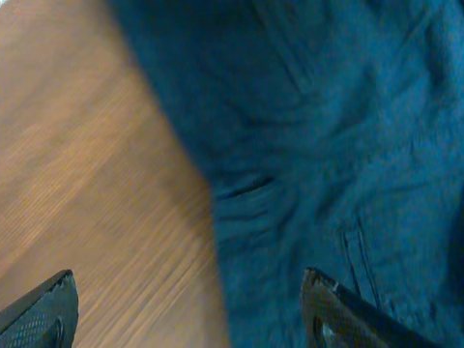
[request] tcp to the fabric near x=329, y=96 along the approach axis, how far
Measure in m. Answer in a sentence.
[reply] The approach depth from the fingertips to the fabric near x=329, y=96 is about 0.167 m.
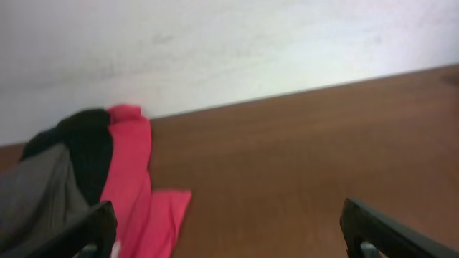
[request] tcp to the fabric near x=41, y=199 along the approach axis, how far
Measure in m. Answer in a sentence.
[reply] The approach depth from the fingertips to the fabric near x=41, y=199 is about 0.197 m.
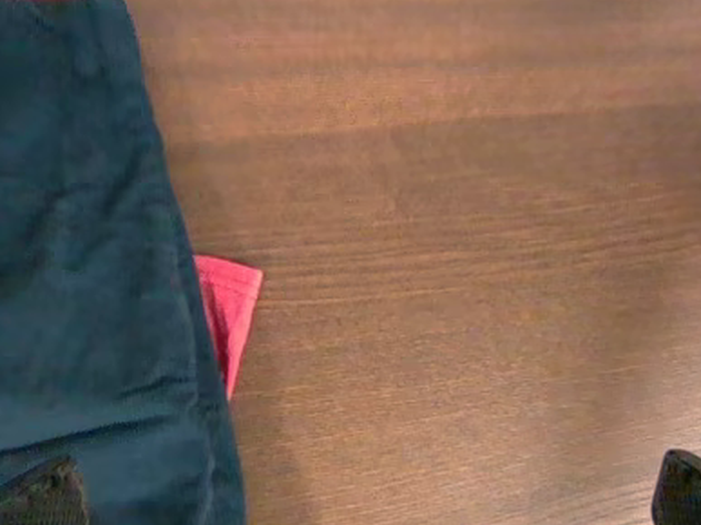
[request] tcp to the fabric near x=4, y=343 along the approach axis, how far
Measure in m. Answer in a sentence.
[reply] The approach depth from the fingertips to the fabric near x=4, y=343 is about 0.153 m.
